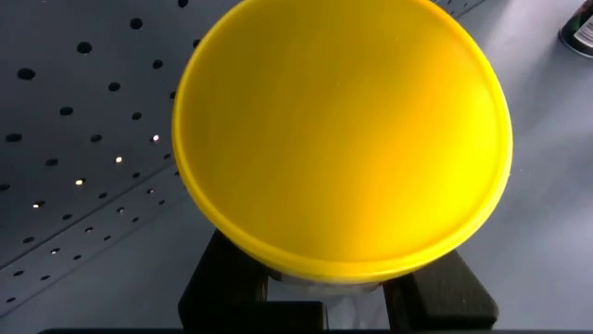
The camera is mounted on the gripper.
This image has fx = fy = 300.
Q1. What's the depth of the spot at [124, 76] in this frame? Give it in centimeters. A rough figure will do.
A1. 18cm

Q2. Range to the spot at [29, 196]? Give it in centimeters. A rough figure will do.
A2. 19cm

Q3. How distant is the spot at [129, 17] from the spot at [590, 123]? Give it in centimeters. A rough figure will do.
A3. 42cm

